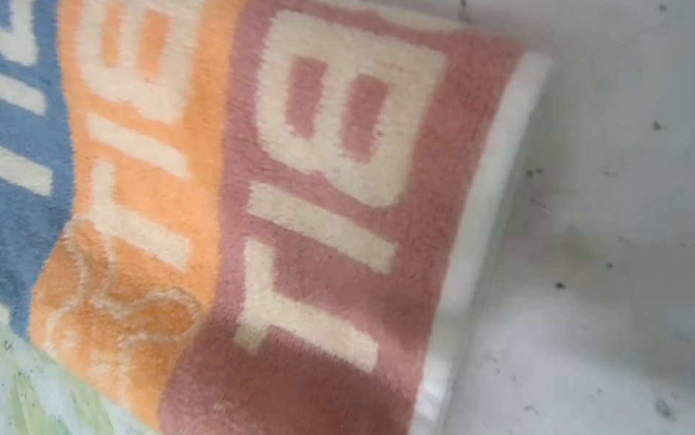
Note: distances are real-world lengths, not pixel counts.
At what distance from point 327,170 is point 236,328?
0.06 meters

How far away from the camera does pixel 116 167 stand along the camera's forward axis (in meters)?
0.15

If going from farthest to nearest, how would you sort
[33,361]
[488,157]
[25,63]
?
[33,361], [25,63], [488,157]

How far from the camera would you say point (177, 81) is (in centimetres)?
12.4

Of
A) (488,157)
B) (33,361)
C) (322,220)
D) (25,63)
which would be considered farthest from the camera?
(33,361)

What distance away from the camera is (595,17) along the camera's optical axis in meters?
0.11

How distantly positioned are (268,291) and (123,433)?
4.61 inches

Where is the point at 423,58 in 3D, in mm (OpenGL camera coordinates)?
(15, 30, -101)

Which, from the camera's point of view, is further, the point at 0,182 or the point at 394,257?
the point at 0,182

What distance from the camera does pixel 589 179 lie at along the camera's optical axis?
0.371ft

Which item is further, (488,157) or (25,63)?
(25,63)

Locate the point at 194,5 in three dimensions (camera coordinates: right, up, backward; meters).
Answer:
(-0.039, 0.050, -0.121)

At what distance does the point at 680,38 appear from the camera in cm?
10.1

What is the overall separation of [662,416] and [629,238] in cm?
3.9

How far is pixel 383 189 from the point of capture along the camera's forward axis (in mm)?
108

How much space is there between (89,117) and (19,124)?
1.55 inches

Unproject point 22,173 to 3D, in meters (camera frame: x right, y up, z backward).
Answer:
(-0.114, 0.015, -0.167)

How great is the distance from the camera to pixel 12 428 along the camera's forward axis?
23.8 cm

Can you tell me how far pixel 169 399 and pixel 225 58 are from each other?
0.09m

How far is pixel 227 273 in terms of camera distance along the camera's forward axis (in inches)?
5.44

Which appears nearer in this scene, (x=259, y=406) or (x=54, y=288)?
(x=259, y=406)

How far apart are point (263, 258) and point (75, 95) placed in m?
0.07

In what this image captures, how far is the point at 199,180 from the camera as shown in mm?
131
